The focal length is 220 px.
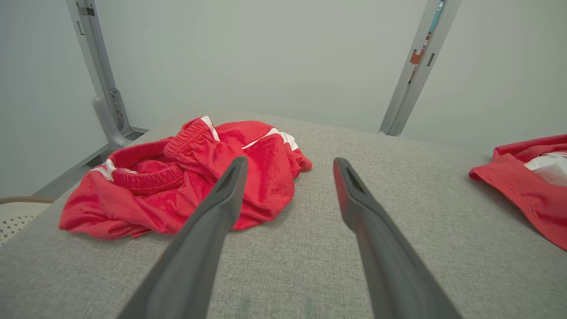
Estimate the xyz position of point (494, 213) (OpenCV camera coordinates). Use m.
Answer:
(0.258, 0.075, 0.252)

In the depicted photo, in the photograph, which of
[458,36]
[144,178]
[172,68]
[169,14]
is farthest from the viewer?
[172,68]

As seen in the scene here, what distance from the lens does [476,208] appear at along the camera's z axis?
0.26 metres

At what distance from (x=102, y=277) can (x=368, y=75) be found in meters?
0.69

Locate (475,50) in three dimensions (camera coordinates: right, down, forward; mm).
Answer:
(519, -277, 558)

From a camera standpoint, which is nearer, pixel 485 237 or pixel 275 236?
pixel 275 236

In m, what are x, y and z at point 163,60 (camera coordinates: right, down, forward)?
(-0.394, -0.305, 0.696)

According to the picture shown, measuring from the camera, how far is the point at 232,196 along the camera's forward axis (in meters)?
0.08

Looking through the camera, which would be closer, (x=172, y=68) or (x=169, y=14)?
(x=169, y=14)

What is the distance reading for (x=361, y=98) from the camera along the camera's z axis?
671 mm

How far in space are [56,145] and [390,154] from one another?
82.7cm

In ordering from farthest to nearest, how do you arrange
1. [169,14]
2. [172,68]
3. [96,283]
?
[172,68] → [169,14] → [96,283]

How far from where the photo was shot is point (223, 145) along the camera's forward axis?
0.27 metres

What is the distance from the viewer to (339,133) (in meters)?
0.40

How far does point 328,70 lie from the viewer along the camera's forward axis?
64.3 cm

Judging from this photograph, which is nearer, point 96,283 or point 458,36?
point 96,283

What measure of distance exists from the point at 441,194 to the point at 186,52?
0.75 metres

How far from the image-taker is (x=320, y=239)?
0.20 metres

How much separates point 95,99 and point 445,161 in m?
0.93

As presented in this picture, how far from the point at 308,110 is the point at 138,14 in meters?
0.60

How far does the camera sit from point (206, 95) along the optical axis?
73.9cm

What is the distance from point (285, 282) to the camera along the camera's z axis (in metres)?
0.17

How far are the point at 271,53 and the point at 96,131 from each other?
2.034 ft
